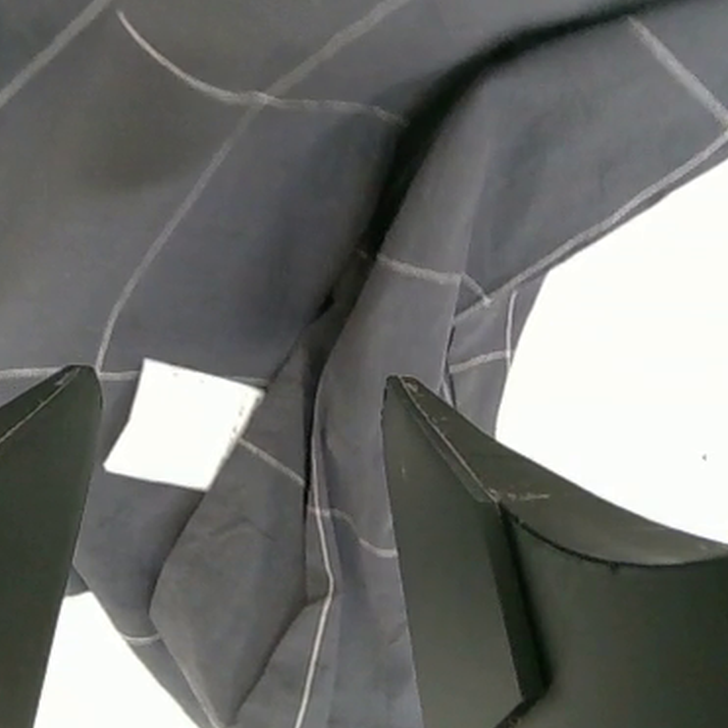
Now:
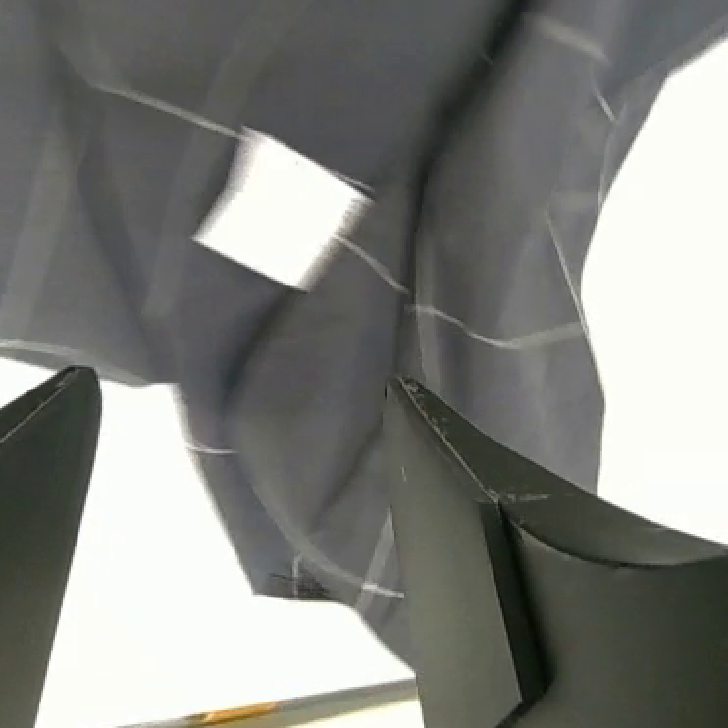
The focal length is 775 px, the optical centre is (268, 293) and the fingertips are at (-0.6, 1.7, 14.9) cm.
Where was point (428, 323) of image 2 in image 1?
[325, 524]
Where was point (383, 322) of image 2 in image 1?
[289, 515]
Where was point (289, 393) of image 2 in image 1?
[201, 597]
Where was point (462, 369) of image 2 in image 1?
[355, 571]
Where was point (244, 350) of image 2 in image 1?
[163, 547]
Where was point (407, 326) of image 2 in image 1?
[308, 523]
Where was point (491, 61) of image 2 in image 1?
[367, 258]
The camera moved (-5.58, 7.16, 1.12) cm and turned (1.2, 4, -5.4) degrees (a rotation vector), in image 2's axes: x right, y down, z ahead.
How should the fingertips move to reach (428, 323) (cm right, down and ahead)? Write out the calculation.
Match in image 1: (325, 524)
Lens distortion: small
Without the rotation = (325, 524) rotated by (-1.2, -4, 5.4) degrees = (248, 543)
Disparity in y = 543 − 323 = 220 px
Pixels from centre = 543 − 293 = 250 px
Depth = (focal length × move down − pixels from centre × move ahead) ÷ disparity = (775 × 7.16 − 250 × 1.12) ÷ 220 = (5549 − 280) ÷ 220 = 5269 ÷ 220 = 23.9 cm
Right of the camera = (x − centre x) × depth ÷ focal length = (428 − 268) × 23.9 ÷ 775 = 4.9 cm
Down from the camera = (y − centre y) × depth ÷ focal length = (323 − 293) × 23.9 ÷ 775 = 0.9 cm
Offset = (right, down, depth) − fingertips = (4.9, 0.9, 23.9) − (-0.6, 1.7, 14.9) = (5.5, -0.8, 9.0) cm
Would the fingertips close on that exact spot? no
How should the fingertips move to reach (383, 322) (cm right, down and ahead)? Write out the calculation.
Match in image 1: (289, 515)
Lens distortion: small
Without the rotation = (289, 515) rotated by (-1.2, -4, 5.4) degrees = (213, 531)
Disparity in y = 531 − 322 = 209 px
Pixels from centre = 531 − 293 = 238 px
Depth = (focal length × move down − pixels from centre × move ahead) ÷ disparity = (775 × 7.16 − 238 × 1.12) ÷ 209 = (5549 − 266.56) ÷ 209 = 5282.44 ÷ 209 = 25.3 cm
Right of the camera = (x − centre x) × depth ÷ focal length = (383 − 268) × 25.3 ÷ 775 = 3.8 cm
Down from the camera = (y − centre y) × depth ÷ focal length = (322 − 293) × 25.3 ÷ 775 = 0.9 cm
Offset = (right, down, depth) − fingertips = (3.8, 0.9, 25.3) − (-0.6, 1.7, 14.9) = (4.4, -0.8, 10.4) cm
Would the fingertips close on that exact spot? no
